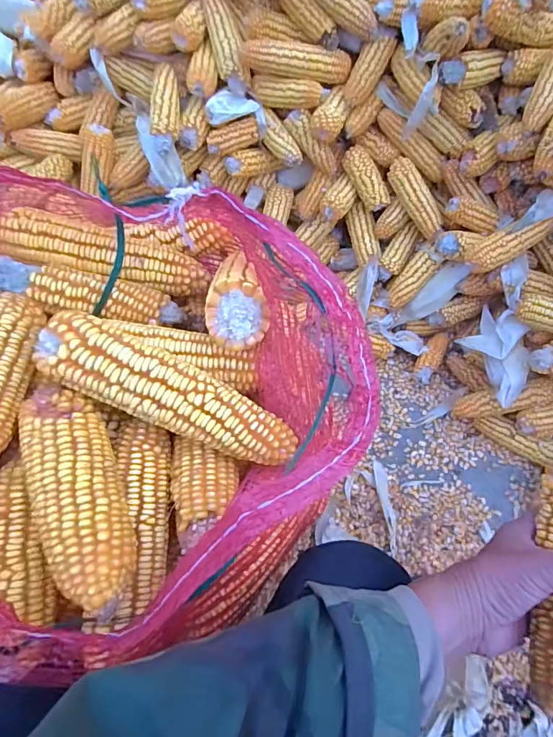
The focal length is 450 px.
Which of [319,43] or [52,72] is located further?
[52,72]

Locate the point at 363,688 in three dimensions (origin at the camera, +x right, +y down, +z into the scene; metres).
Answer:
(0.047, 0.171, 0.242)

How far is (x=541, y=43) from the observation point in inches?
23.64

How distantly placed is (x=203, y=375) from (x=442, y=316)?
62.2cm

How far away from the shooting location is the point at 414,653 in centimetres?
26.3

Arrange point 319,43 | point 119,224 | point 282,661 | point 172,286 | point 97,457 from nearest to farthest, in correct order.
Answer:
point 282,661 < point 97,457 < point 119,224 < point 172,286 < point 319,43

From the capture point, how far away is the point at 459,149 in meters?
0.71

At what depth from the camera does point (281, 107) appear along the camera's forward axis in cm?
76.3

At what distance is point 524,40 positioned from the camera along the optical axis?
591 mm

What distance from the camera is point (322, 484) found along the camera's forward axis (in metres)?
0.28

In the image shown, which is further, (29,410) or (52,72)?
(52,72)

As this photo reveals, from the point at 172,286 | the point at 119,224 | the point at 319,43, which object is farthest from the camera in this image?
the point at 319,43

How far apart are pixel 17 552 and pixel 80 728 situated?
13.5 centimetres

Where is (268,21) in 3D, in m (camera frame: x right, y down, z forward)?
(-0.011, -0.535, 0.697)

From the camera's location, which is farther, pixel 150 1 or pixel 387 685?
pixel 150 1

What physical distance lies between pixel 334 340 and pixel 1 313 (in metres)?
0.24

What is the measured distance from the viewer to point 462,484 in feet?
2.54

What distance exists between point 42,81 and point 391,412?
33.84 inches

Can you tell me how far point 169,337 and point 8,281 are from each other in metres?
0.14

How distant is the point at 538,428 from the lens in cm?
71.6

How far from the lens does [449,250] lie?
2.452 feet

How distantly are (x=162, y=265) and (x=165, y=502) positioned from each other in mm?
200

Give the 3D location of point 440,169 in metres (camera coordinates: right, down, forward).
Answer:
(0.281, -0.341, 0.751)
